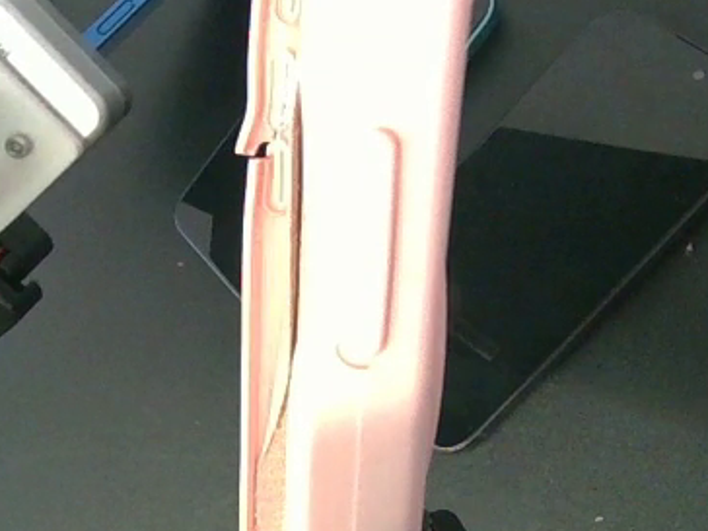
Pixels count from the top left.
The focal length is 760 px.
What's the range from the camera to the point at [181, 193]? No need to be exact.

0.33 m.

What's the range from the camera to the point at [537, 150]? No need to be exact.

0.25 m.

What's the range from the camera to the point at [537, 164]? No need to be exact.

0.25 m.

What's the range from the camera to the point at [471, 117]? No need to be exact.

0.27 m.

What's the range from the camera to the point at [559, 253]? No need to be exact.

0.24 m.

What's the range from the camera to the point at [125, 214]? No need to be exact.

0.35 m.

